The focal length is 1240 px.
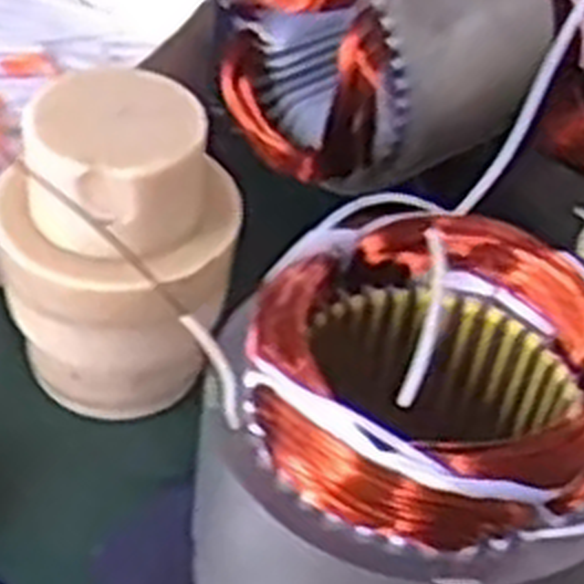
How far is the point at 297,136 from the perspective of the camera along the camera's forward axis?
771 mm

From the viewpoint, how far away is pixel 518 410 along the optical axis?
48.0 centimetres

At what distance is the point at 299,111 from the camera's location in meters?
0.77

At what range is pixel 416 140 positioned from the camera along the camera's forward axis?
70.6 cm

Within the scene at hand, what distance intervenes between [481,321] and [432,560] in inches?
4.71

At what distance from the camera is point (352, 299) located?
0.48 m

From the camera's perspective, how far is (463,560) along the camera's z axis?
0.40 m

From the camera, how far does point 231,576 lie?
0.45 meters

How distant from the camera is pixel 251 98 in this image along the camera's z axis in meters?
0.76

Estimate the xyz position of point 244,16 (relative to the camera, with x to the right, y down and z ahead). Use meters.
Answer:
(-0.029, -0.162, 0.756)

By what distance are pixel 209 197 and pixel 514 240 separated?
164mm

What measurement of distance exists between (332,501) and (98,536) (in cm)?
20.4

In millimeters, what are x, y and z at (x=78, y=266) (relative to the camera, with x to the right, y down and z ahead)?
(-94, -11, 543)

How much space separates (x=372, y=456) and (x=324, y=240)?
10.1cm

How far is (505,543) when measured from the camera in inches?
15.88

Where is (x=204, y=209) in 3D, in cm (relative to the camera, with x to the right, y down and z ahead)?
(-4.0, -3.7, 56.6)

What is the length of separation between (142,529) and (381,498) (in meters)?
0.19
